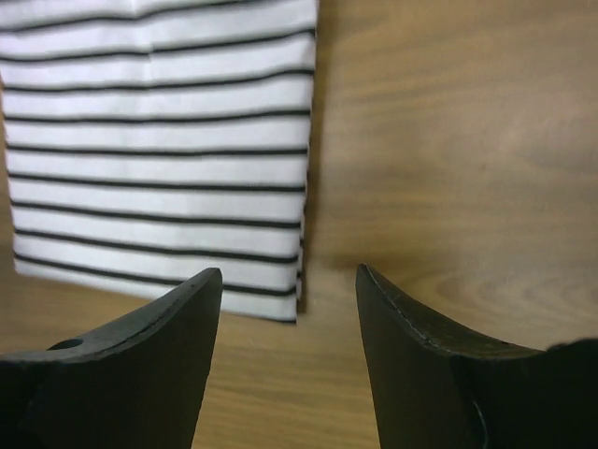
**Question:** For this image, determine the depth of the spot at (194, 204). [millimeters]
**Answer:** 208mm.

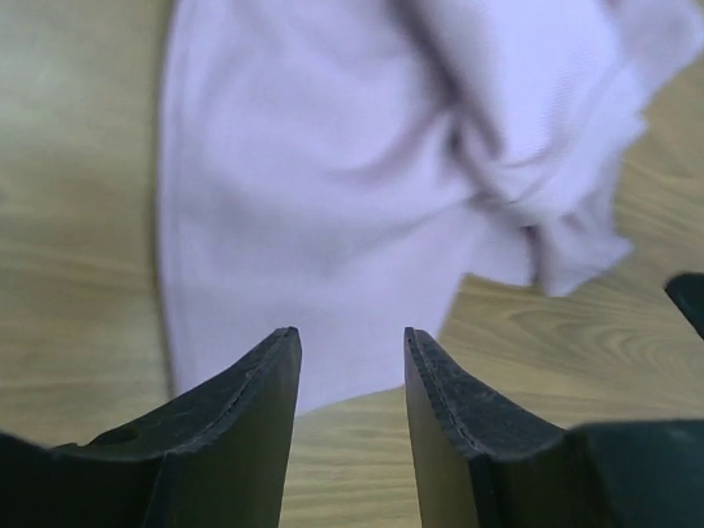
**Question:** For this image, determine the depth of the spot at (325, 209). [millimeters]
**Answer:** 214mm.

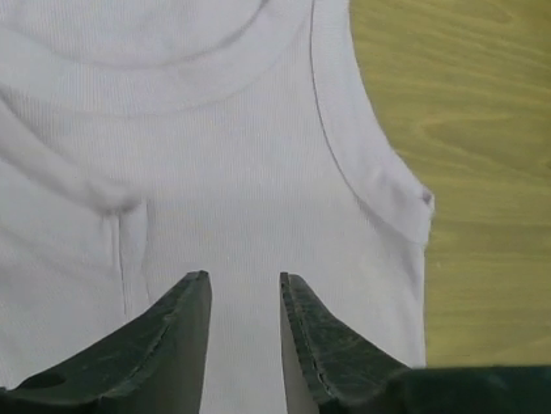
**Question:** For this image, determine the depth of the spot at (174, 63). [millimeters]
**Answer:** 269mm.

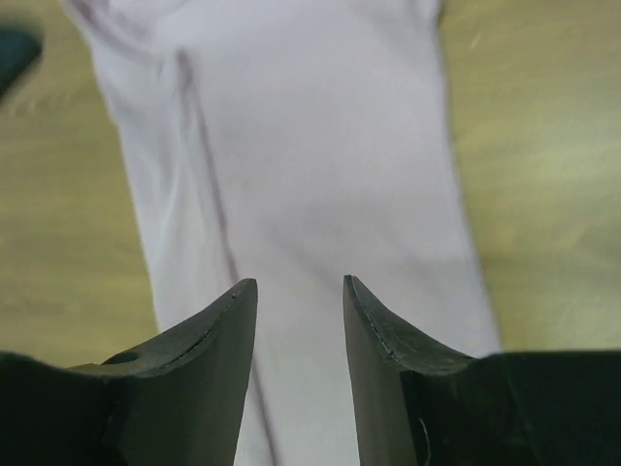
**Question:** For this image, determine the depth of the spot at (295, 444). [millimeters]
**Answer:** 302mm.

